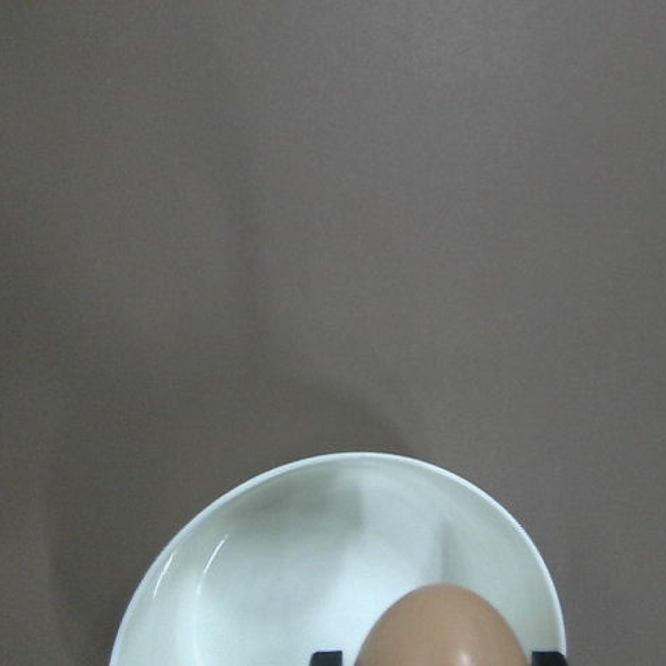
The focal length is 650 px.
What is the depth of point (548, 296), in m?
0.23
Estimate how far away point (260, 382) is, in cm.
20.8
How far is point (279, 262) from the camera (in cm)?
20.9
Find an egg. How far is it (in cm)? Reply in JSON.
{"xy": [439, 625], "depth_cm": 15.2}
